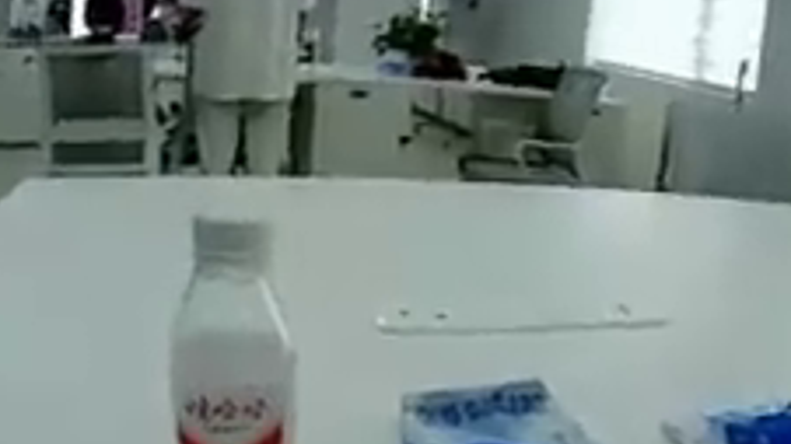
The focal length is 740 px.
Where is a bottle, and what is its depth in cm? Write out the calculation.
Pixel: (229, 347)
Endpoints: (173, 398), (292, 398)
Size in pixels = 292 - 173 = 119 px
Real size ≈ 5.0 cm
Distance = focal length * real size / size in pixels = 740 * 5.0 / 119 = 31.1 cm
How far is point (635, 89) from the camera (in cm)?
440.0
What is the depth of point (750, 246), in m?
1.08
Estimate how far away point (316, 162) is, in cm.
335.2
